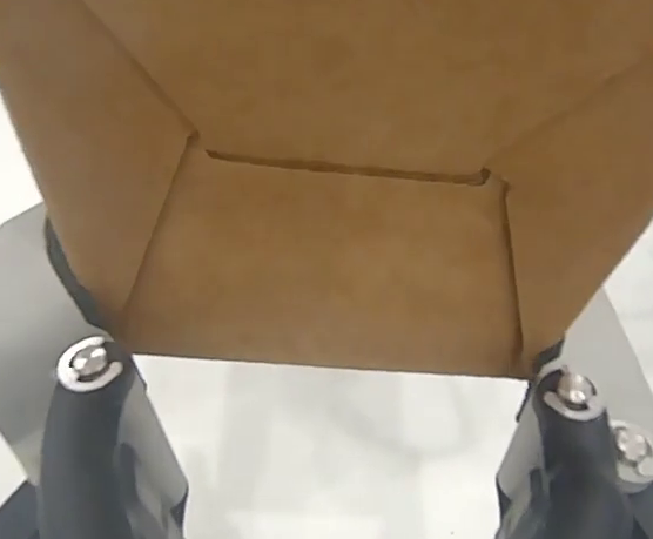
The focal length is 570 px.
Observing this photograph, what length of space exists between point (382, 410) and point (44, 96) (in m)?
0.250

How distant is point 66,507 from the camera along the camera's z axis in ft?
0.238

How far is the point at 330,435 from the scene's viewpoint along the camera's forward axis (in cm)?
28.0

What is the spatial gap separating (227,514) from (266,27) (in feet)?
0.777

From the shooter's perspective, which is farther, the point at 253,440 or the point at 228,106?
the point at 253,440

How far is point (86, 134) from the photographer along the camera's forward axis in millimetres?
73

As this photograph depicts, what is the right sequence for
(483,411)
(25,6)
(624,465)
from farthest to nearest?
(483,411), (624,465), (25,6)

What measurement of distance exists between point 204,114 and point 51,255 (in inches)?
1.96

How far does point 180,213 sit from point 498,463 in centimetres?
25.1

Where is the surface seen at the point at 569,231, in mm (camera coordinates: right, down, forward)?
(35, -5, 81)

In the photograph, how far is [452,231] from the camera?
0.278 feet

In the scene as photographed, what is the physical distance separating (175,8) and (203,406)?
0.242 metres

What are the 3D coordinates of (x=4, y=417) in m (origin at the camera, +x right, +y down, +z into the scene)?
(-0.049, 0.022, 0.086)

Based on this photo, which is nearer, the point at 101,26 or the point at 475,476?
the point at 101,26

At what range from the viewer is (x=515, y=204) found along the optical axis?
0.260ft

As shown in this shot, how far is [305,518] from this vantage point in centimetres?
25.6

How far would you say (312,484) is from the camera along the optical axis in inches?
10.46

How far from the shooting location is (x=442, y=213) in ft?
0.269

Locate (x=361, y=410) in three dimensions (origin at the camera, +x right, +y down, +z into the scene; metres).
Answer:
(0.018, 0.071, 0.289)

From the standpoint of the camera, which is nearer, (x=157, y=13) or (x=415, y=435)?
(x=157, y=13)

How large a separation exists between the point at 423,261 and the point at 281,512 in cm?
20.2

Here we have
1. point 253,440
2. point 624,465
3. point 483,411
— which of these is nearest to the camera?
point 624,465

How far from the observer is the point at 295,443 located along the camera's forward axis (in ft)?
0.901
